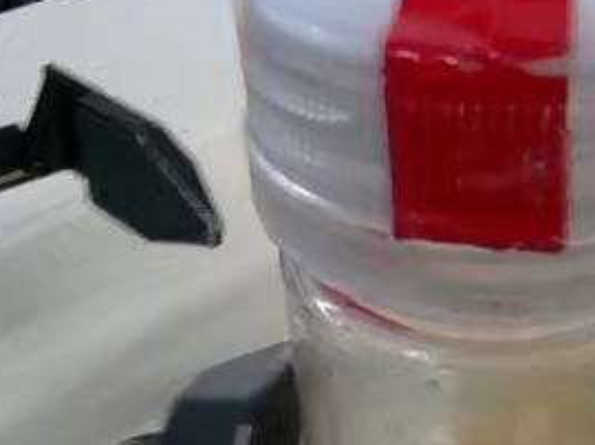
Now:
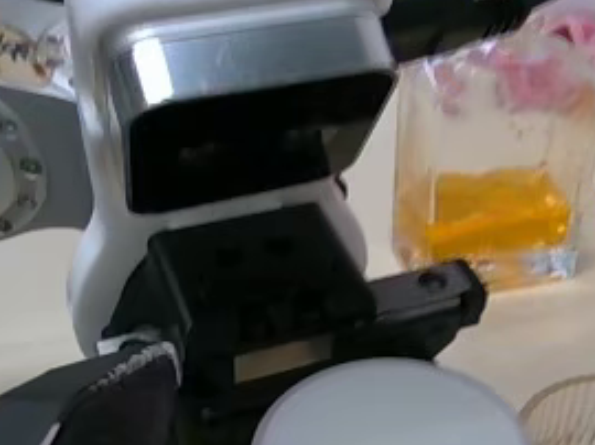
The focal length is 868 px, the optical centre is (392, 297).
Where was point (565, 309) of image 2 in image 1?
hidden
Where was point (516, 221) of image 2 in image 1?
hidden
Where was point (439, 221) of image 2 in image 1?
hidden
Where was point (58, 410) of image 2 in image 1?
on the gripper
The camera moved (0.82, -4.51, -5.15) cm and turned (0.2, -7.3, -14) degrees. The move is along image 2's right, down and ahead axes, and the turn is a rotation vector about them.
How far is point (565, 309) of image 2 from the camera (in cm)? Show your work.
In image 1: hidden, so can't triangulate
Estimated depth ~ 45.4 cm
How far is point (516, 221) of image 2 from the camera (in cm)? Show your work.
In image 1: hidden, so can't triangulate
Estimated depth ~ 44.1 cm
